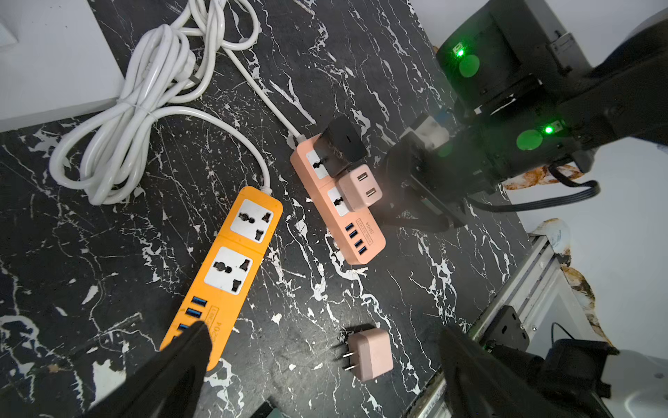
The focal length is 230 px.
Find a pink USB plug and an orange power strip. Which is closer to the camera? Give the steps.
Pink USB plug: pixel (358, 185), depth: about 24.3 cm
Orange power strip: pixel (214, 299), depth: about 21.0 cm
Comparison: 21.0 < 24.3
Closer: orange power strip
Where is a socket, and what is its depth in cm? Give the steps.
Position in the image: (353, 227)
Opposite edges: (304, 141), (371, 259)
Size in pixels = sqrt((371 - 304)^2 + (259 - 141)^2) = 136 px
True size: about 15.4 cm
Depth = focal length * true size / size in pixels = 230 * 15.4 / 136 = 26.0 cm
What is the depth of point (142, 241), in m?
0.222
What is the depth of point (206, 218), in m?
0.247
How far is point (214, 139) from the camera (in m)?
0.268
